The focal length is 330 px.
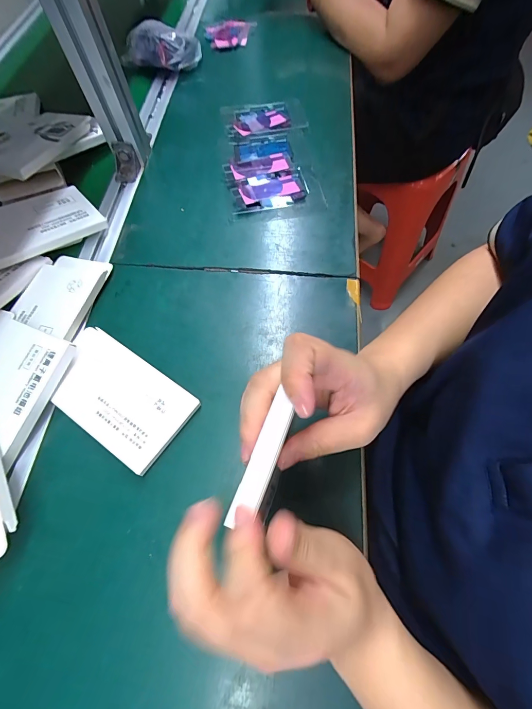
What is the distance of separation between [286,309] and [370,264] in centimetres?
79.7

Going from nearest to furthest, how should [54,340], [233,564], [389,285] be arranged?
[233,564], [54,340], [389,285]

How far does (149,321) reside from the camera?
0.364m

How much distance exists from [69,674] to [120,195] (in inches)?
19.85

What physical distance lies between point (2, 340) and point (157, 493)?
21.3 cm

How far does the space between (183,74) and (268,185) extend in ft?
1.092

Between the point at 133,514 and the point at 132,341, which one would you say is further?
the point at 132,341

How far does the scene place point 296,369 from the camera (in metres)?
0.177

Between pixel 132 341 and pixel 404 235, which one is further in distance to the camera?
pixel 404 235

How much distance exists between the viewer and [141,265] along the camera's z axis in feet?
1.311

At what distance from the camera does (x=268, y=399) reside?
197 millimetres

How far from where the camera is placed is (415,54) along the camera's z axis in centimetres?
55.4

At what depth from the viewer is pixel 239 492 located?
16.6 cm

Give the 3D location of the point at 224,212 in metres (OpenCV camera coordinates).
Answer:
(-0.054, -0.184, 0.431)

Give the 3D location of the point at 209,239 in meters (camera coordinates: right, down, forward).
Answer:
(-0.070, -0.144, 0.415)

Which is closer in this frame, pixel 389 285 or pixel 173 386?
pixel 173 386

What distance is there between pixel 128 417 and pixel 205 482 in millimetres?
93

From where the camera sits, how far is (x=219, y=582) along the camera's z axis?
0.136 metres

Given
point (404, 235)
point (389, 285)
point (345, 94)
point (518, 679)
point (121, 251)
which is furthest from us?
point (389, 285)

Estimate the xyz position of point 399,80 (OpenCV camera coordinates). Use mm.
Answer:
(248, -510, 617)

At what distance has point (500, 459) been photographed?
20.0 centimetres

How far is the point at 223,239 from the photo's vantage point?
41.5 centimetres

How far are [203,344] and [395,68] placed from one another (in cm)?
60.6
